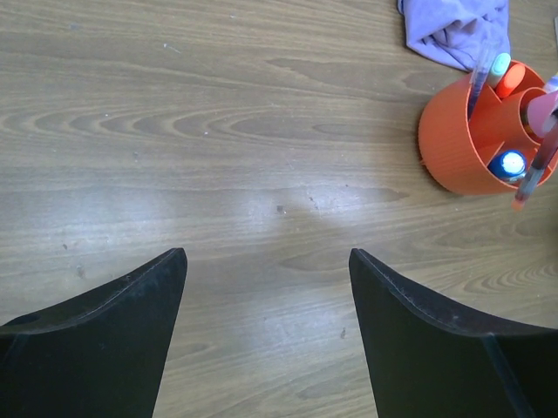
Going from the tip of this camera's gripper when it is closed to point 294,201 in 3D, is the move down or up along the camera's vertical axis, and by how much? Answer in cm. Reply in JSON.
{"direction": "up", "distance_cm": 3.1}

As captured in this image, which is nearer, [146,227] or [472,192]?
[146,227]

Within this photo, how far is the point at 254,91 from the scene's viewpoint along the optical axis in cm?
36.6

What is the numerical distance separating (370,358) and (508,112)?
353 mm

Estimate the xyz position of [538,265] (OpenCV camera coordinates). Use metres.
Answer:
(0.391, 0.079, 0.513)

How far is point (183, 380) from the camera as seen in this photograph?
0.310m

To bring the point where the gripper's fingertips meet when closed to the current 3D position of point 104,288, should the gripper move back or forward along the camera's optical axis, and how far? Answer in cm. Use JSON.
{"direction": "back", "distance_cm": 5.1}

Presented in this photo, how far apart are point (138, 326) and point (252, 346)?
255mm

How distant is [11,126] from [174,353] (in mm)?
238

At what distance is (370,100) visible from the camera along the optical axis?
0.423 meters

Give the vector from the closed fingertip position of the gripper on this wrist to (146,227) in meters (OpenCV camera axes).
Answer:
(-0.117, -0.005, 0.162)

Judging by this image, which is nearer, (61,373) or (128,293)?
(61,373)

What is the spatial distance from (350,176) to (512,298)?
0.312 meters

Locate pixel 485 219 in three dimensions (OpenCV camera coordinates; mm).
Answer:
(288, 8, 479)

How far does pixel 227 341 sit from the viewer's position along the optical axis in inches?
12.94

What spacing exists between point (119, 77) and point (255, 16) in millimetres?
163

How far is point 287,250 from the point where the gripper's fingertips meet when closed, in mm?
213

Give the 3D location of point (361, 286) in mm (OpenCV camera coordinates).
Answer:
(30, 28, 129)

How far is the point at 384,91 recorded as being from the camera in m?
0.433

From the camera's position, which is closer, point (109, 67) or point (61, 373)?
point (61, 373)

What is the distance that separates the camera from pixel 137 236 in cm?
30.8

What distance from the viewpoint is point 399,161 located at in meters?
0.431

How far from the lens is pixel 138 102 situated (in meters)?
0.320

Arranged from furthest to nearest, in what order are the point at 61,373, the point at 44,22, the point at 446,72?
the point at 446,72
the point at 44,22
the point at 61,373

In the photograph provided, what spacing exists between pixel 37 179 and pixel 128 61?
0.446 feet

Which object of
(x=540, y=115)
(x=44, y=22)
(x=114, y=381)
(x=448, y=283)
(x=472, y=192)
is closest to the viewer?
(x=114, y=381)

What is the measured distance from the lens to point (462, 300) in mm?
448
